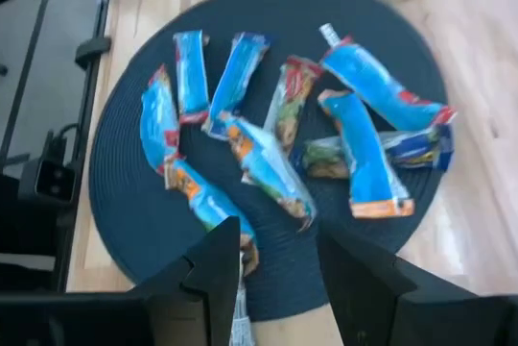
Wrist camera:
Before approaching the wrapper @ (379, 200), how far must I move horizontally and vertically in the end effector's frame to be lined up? Right: 3.0 in and down: 1.3 in.
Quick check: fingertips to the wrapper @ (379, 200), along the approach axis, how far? 3.7 in.
